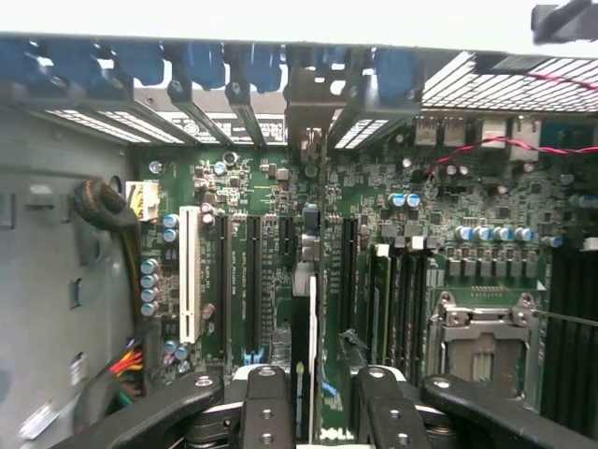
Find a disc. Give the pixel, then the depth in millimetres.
There isn't a disc in this view.
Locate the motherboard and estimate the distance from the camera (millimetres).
(467,187), 237 mm
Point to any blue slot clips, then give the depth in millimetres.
(265,67), 116 mm
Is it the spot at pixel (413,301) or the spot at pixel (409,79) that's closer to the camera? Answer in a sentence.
That would be the spot at pixel (409,79).
